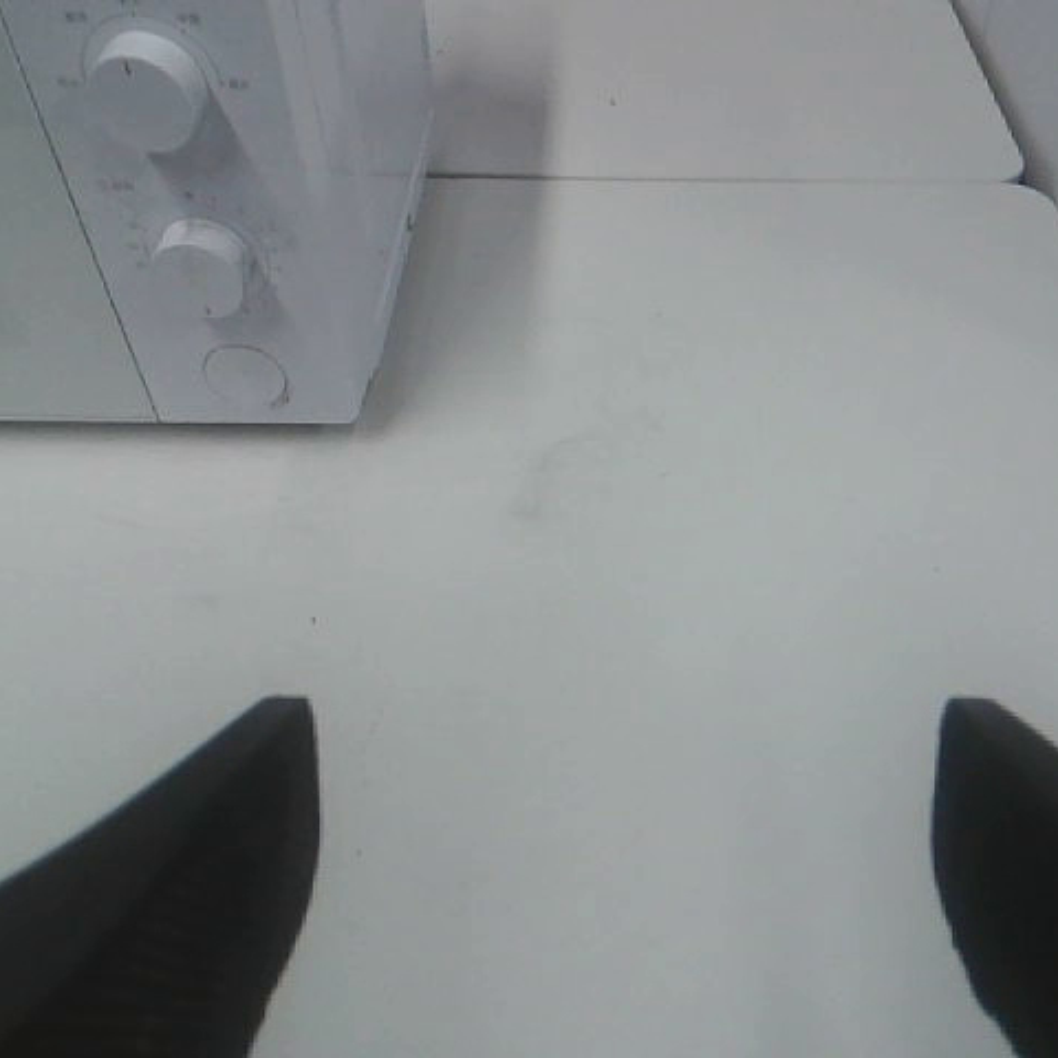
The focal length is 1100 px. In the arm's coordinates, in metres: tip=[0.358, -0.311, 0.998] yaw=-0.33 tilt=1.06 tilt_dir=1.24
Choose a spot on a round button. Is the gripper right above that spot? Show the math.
Round button: pixel (148, 89)
Where the gripper would land: below the picture
Gap right in the picture ≈ -0.160 m
Gap up in the picture ≈ 0.297 m
Picture right, in the arm's axes = (cos(yaw), sin(yaw)) = (cos(-0.33), sin(-0.33)) = (0.946, -0.324)
Picture up, in the arm's axes = (-sin(yaw), cos(yaw)) = (0.324, 0.946)
Move = gap right * picture right + gap up * picture up = -0.160 * (0.946, -0.324) + 0.297 * (0.324, 0.946) = (-0.055, 0.333) m
New position = tip + move = (0.358, -0.311) + (-0.055, 0.333) = (0.303, 0.022) m
Distance to move = sqrt((-0.055)^2 + 0.333^2) = 0.338 m
Lined up (within 0.02 m)? 0.338 >= 0.02, so no
